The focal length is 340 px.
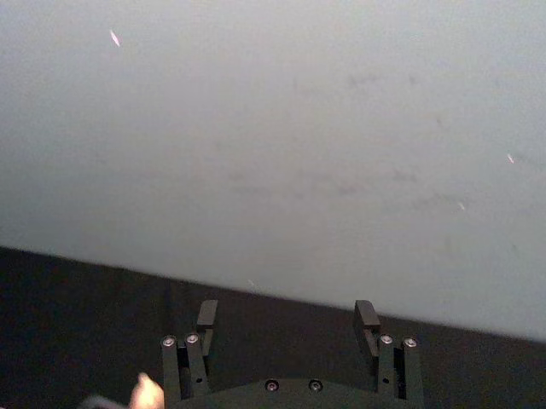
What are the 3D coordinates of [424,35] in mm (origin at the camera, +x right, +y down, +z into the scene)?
(140, -155, 303)

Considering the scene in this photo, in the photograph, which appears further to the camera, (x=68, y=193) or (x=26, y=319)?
(x=68, y=193)

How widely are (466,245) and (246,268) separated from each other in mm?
285

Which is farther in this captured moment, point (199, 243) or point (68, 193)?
point (68, 193)

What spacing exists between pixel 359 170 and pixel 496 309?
22.7cm

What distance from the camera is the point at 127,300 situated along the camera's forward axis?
497 mm

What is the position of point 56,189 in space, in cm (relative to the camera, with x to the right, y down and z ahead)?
(-37.4, -2.7, 58.2)

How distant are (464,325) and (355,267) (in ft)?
0.48

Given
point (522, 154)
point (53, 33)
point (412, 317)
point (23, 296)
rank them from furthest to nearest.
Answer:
point (23, 296) → point (53, 33) → point (412, 317) → point (522, 154)

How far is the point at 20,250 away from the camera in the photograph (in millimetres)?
683

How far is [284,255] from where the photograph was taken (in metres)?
0.46

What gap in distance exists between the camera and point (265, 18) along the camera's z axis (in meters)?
0.35

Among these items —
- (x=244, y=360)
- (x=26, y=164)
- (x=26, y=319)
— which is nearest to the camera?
(x=244, y=360)

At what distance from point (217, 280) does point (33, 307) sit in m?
0.28

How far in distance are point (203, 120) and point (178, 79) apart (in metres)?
0.06

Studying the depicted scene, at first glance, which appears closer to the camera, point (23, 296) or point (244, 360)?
point (244, 360)

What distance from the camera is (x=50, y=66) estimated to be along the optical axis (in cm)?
47.6

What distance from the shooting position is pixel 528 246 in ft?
1.13

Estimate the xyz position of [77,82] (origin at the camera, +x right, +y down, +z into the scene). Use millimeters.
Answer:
(-274, -174, 470)

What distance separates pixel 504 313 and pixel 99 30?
0.60m

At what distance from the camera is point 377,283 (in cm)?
42.3

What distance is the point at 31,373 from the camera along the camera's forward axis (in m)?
0.39

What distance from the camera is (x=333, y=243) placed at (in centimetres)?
42.2
